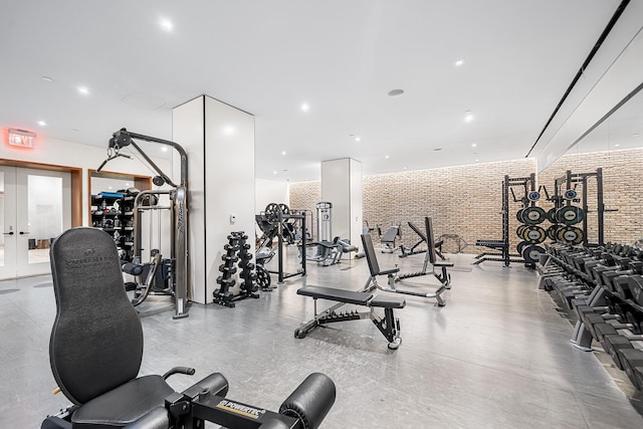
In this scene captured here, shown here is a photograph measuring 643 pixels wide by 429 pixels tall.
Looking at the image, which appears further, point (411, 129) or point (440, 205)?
point (440, 205)

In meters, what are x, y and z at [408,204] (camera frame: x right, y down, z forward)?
(3.61, -0.42, 11.28)

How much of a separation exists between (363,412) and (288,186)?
1349 cm

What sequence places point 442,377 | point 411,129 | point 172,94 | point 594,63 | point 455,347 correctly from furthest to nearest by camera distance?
1. point 411,129
2. point 172,94
3. point 594,63
4. point 455,347
5. point 442,377

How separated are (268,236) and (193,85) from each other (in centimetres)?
300

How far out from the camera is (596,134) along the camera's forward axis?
4809 mm

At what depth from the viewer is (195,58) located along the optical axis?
326cm

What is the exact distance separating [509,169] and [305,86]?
28.5 ft

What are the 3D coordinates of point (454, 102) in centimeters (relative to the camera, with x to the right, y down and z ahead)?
(224, -188, 458)

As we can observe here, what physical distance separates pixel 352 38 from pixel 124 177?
7.48m

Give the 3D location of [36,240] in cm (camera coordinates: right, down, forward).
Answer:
(-646, 59, 616)

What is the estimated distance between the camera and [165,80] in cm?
373

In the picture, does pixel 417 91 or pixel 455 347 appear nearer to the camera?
pixel 455 347

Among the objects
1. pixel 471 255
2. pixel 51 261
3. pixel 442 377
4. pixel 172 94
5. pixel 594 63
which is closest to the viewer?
pixel 51 261

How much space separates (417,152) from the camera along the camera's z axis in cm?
797

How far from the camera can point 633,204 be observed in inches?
225

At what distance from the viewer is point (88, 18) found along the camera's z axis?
8.47 ft

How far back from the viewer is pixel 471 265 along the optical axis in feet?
24.3

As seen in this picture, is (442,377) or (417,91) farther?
(417,91)

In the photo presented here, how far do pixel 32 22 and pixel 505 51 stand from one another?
16.3 feet

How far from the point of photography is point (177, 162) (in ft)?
14.8

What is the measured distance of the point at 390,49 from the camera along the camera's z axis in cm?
313

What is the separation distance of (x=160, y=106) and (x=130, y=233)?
8.60 feet
